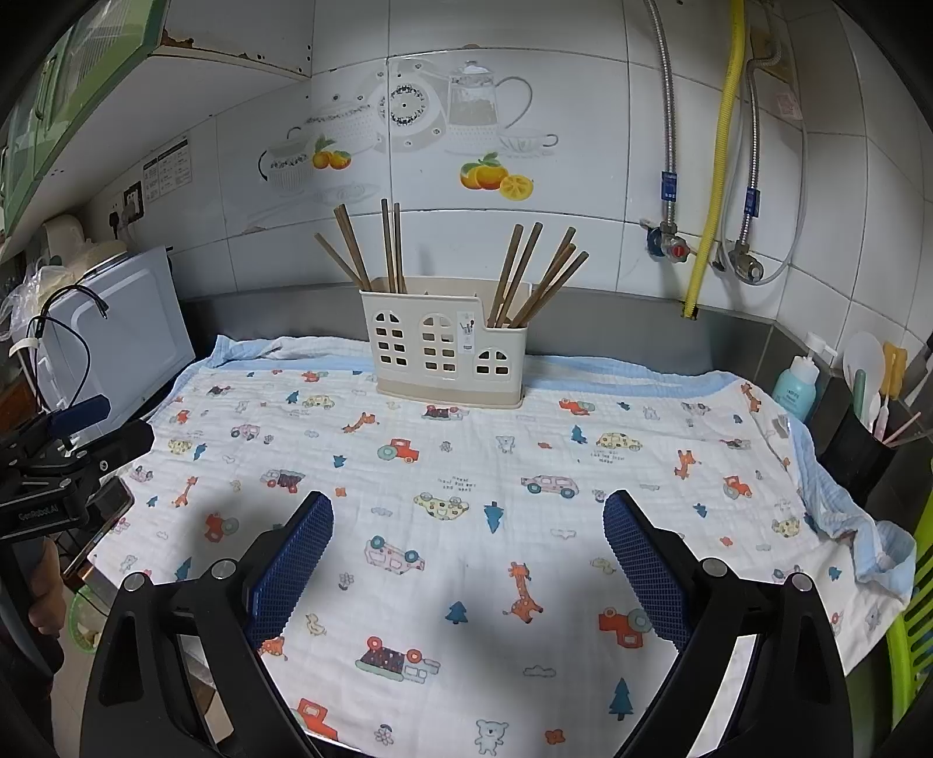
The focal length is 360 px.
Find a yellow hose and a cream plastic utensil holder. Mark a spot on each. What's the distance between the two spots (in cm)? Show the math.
Yellow hose: pixel (711, 230), depth ≈ 38.2 cm
Cream plastic utensil holder: pixel (435, 351), depth ≈ 41.4 cm
Offset in the image plane ≈ 42.6 cm
Depth offset = 41.4 − 38.2 = 3.2 cm
Total distance = √(offset in the image plane² + depth offset²) = √(42.6² + 3.2²) = 42.7 cm
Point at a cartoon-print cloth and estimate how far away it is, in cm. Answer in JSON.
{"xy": [467, 614], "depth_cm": 23.3}
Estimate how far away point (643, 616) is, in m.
0.216
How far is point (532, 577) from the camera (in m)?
0.257
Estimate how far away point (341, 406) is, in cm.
44.9
